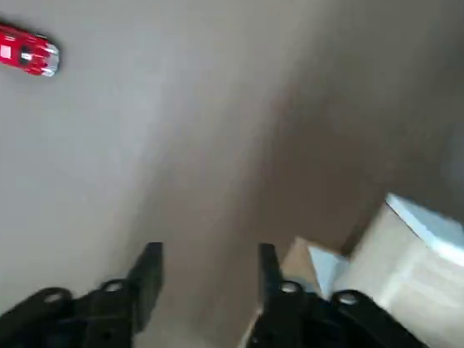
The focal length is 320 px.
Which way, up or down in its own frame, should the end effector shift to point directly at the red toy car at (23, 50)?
up
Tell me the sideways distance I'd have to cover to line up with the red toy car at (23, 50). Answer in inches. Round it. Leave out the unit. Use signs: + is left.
9
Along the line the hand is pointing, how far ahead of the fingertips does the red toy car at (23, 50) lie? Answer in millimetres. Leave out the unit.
225
